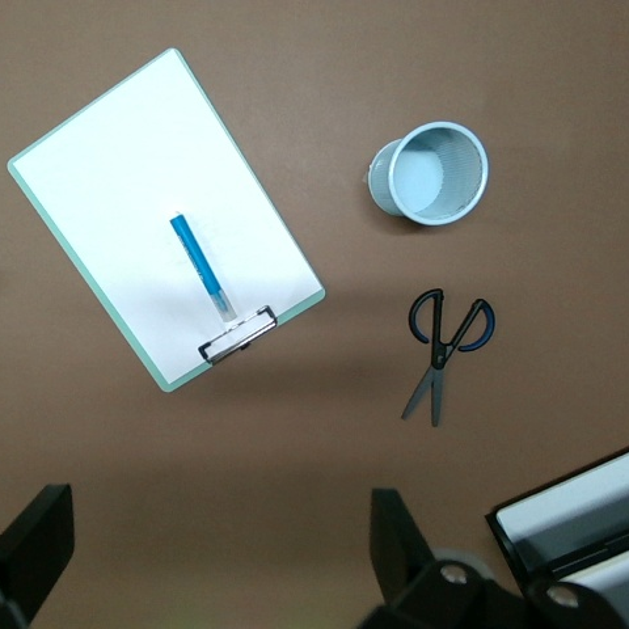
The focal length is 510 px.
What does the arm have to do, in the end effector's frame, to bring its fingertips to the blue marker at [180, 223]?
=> left by 7.0 centimeters; up by 11.4 centimeters; forward by 39.2 centimeters
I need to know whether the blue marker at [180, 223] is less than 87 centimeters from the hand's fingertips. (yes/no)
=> yes
